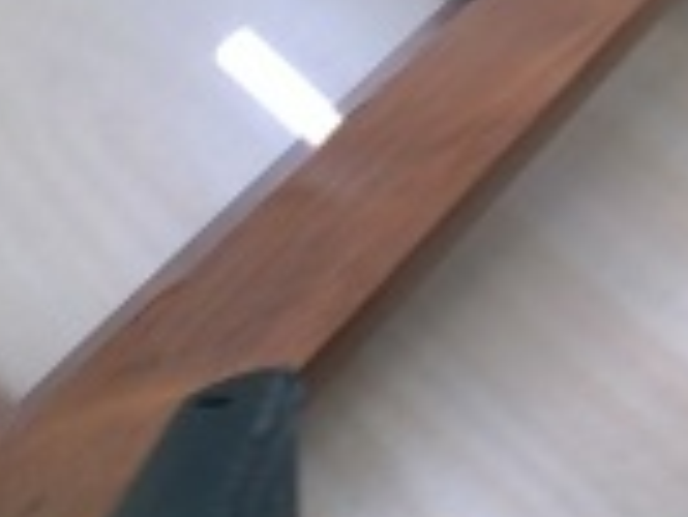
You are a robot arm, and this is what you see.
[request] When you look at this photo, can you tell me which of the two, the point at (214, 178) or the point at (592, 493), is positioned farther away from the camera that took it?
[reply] the point at (214, 178)
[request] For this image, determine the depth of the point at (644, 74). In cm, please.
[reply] 19.2 cm
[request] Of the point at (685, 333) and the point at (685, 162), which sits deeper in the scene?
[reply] the point at (685, 162)
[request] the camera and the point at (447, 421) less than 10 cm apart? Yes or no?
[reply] no
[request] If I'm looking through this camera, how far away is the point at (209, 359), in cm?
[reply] 11.4 cm
